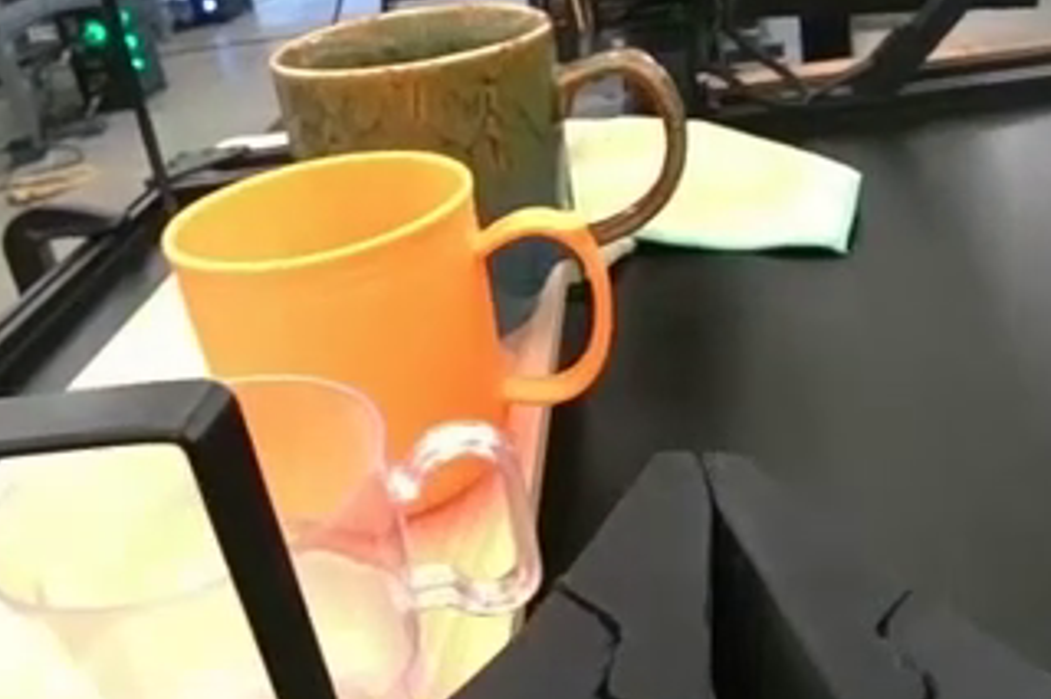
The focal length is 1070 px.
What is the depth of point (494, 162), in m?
0.359
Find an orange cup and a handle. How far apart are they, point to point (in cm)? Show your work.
Orange cup: pixel (280, 277), depth ~ 25.9 cm
Handle: pixel (536, 221), depth ~ 29.6 cm
Offset in the image plane ~ 6.2 cm
Depth offset = 29.6 - 25.9 = 3.7 cm
Total distance = sqrt(offset in the image plane**2 + depth offset**2) = sqrt(6.2**2 + 3.7**2) = 7.2 cm
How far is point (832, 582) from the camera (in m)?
0.075
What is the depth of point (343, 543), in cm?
18.8
